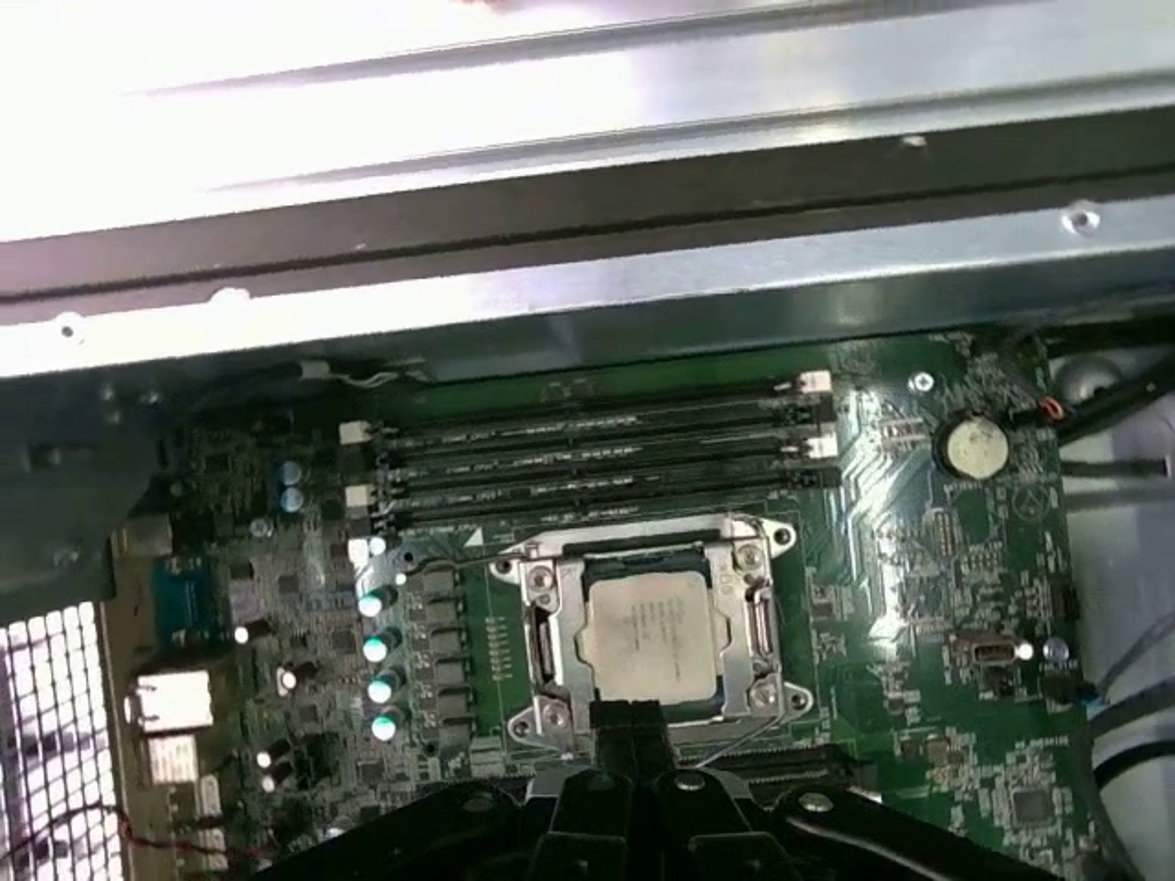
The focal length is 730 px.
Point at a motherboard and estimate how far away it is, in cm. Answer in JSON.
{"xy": [801, 546], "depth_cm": 24.5}
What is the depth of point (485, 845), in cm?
10.0
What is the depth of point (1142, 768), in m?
0.255
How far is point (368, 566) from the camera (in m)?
0.248
